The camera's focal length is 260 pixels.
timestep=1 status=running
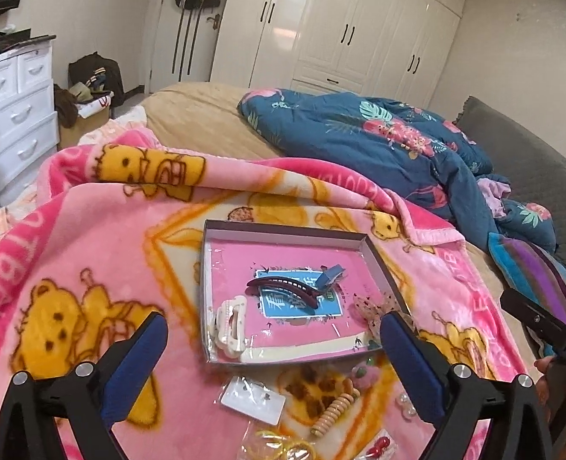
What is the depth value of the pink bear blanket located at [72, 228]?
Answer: Approximately 30.2 cm.
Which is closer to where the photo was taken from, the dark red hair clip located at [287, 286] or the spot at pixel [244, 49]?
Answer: The dark red hair clip located at [287, 286].
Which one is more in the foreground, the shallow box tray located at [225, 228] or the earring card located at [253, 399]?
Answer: The earring card.
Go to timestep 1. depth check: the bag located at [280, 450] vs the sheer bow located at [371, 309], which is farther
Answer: The sheer bow.
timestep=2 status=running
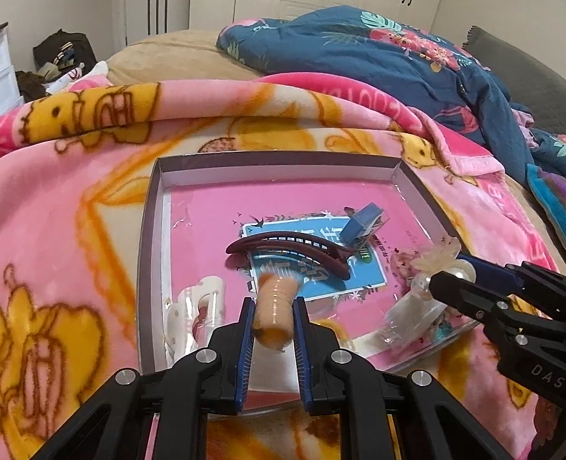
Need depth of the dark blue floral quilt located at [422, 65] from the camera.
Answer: Approximately 42.4 cm.
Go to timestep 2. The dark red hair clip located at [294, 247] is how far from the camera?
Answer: Approximately 21.5 cm.
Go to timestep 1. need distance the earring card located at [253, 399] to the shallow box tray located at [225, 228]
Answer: Approximately 26.0 cm.
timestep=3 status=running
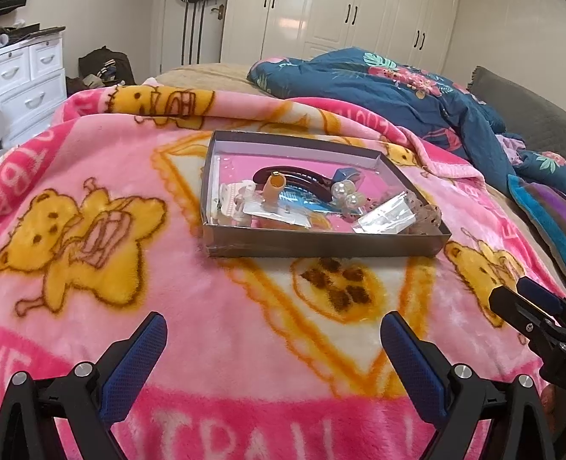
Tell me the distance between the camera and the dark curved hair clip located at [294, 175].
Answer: Approximately 34.1 cm.
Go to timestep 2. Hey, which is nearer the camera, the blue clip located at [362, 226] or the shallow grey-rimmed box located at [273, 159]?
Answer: The blue clip.
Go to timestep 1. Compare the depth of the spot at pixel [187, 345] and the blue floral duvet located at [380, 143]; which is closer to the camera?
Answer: The spot at pixel [187, 345].
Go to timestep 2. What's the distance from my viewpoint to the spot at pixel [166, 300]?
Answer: Approximately 18.3 cm.
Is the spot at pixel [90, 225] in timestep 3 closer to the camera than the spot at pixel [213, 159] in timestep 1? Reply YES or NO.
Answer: YES.
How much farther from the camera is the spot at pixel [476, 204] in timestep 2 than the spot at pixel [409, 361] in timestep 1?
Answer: 26.9 cm.
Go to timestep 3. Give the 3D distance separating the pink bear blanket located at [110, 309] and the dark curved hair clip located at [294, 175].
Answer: Approximately 26.5 cm.
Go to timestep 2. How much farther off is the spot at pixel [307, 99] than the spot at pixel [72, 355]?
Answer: Approximately 22.6 cm.
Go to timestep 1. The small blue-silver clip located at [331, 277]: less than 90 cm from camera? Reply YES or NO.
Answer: YES.
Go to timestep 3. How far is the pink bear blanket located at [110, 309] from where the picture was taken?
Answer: Approximately 16.5 cm.
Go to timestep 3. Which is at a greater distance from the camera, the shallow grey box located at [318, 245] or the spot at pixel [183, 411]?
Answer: The shallow grey box located at [318, 245].
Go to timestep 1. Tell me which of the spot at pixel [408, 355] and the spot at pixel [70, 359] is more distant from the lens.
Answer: The spot at pixel [70, 359].
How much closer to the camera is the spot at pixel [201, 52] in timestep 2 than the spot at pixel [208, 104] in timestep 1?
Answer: 31.2 cm.
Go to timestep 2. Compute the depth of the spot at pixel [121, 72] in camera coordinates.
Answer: Approximately 52.8 cm.
